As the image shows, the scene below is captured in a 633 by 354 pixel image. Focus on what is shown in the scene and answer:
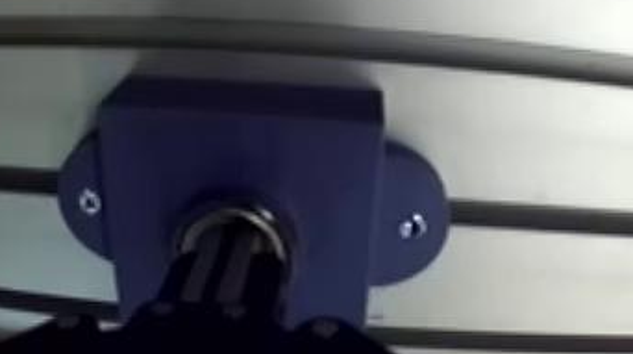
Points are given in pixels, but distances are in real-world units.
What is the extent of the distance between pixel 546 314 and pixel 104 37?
0.167 metres

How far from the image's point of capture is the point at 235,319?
13.0cm

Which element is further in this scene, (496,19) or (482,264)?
(482,264)

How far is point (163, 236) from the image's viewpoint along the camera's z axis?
193mm

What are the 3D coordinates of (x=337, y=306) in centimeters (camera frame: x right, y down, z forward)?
(0.6, 3.7, 19.9)

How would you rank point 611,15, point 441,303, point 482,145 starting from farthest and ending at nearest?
1. point 441,303
2. point 482,145
3. point 611,15

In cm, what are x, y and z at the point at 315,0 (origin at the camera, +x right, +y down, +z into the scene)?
(-0.1, -4.7, 18.7)

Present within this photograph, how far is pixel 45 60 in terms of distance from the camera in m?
0.200

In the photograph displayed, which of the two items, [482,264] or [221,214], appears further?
[482,264]

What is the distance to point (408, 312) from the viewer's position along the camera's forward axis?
230 millimetres

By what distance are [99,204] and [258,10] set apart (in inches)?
2.98

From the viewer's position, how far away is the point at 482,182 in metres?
0.207

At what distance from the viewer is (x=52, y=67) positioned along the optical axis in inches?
7.90

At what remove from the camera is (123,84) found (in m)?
0.194

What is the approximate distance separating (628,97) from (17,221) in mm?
199

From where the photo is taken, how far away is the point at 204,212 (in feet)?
0.599

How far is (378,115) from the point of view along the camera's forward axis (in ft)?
0.594

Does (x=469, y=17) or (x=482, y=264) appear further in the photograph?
(x=482, y=264)

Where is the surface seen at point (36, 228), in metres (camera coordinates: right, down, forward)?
(-0.095, 0.017, 0.227)

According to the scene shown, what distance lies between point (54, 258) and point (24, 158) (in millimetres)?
38

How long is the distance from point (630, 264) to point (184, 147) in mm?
146

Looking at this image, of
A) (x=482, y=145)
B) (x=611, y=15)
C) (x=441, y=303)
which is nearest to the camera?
(x=611, y=15)

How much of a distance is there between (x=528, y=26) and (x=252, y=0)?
0.075m
